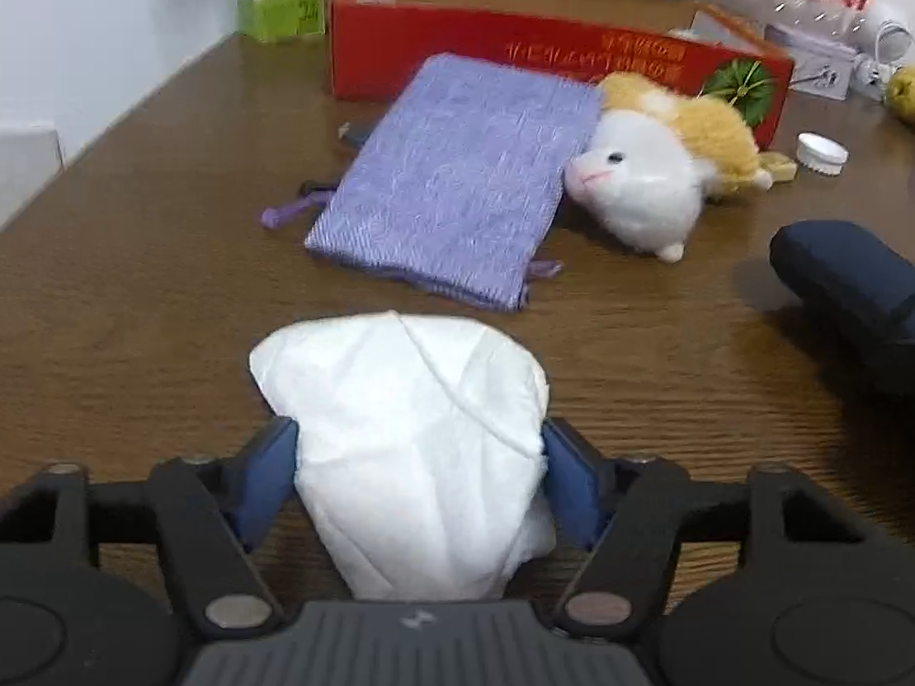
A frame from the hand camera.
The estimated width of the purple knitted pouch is 9.1 cm.
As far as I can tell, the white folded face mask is 14.8 cm from the camera.
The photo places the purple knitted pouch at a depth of 25.8 cm.
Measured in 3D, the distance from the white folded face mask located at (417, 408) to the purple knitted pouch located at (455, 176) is 13.5 cm.
